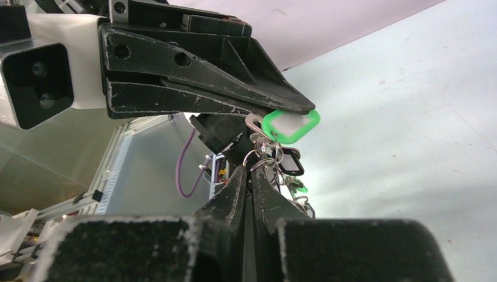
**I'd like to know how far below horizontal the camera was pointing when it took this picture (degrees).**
42°

